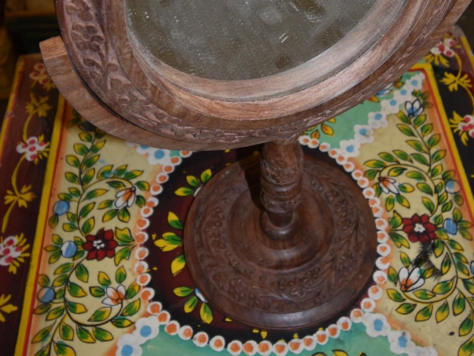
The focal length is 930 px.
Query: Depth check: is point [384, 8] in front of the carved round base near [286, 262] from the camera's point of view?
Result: Yes
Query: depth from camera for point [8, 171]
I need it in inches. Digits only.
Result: 30.1
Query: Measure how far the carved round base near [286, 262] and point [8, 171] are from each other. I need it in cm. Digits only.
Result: 24.2
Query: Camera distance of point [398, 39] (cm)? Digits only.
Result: 57.7
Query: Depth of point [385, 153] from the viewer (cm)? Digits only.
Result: 78.5
